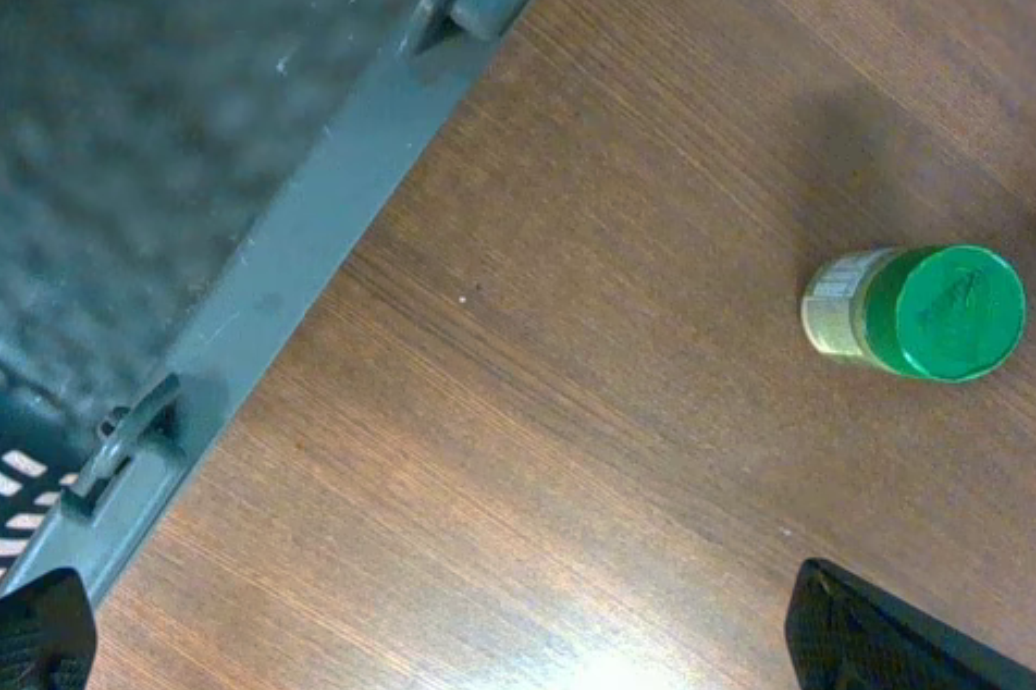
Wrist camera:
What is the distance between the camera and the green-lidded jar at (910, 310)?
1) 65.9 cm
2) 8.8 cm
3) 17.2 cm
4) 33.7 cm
4)
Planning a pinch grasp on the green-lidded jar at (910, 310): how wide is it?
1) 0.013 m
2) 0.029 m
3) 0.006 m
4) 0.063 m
4)
